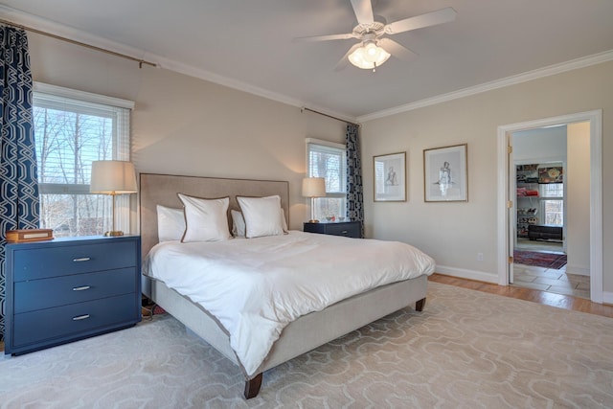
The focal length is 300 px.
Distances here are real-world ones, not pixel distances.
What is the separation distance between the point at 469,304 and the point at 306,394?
7.67 feet

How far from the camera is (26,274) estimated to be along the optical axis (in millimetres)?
2188

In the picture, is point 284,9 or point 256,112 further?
point 256,112

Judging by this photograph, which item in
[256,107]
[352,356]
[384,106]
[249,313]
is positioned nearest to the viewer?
[249,313]

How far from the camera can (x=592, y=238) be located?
3395 mm

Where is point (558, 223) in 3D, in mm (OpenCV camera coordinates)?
(7195, 546, 8461)

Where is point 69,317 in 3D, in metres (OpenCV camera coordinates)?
(-1.88, 0.89, 2.35)

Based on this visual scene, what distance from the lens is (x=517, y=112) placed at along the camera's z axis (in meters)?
3.89

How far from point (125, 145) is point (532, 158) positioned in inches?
337

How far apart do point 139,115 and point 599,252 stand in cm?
530

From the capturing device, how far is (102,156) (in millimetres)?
2973

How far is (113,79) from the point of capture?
3.04 metres

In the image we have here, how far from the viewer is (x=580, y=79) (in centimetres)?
345

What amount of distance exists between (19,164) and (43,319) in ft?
4.20

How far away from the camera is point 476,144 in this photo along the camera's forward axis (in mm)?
4258

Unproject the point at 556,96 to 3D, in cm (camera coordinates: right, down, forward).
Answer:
(303, -132, 361)

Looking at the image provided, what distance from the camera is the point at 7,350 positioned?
6.97ft

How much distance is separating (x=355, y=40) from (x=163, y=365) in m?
3.25

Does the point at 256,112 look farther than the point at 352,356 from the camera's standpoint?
Yes

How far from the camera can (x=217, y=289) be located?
1887 mm

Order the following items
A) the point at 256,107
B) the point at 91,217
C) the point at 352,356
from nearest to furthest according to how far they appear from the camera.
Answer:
1. the point at 352,356
2. the point at 91,217
3. the point at 256,107

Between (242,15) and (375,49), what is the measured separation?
3.86 feet

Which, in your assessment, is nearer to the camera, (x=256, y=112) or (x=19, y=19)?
(x=19, y=19)
